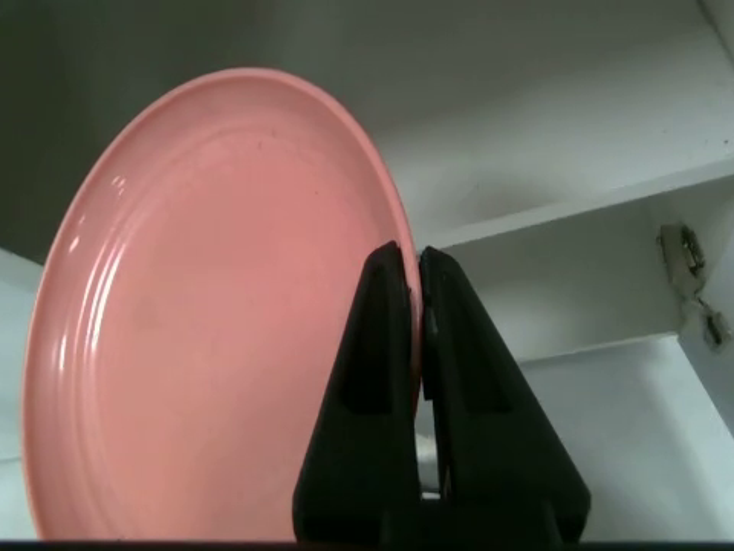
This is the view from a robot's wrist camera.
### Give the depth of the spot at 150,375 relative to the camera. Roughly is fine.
~17 centimeters

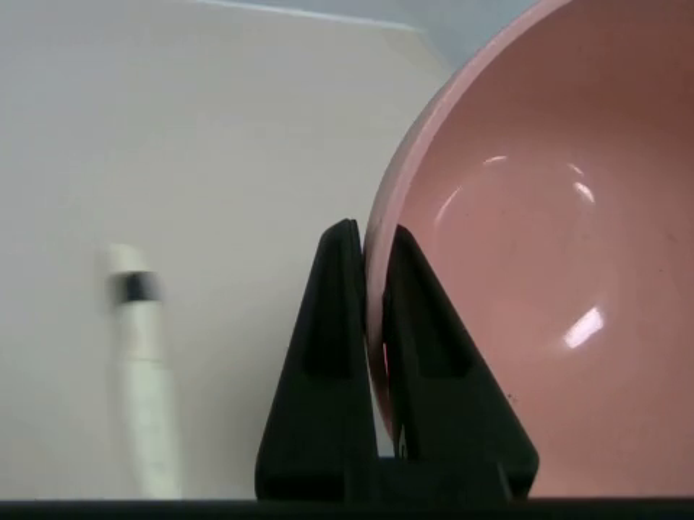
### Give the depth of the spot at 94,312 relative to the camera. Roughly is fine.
~33 centimeters

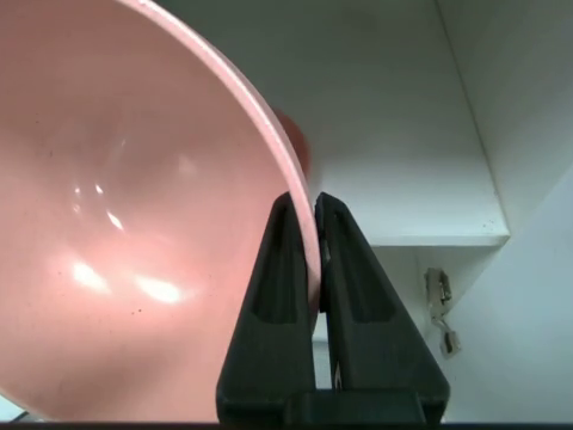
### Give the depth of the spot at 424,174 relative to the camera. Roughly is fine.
~35 centimeters

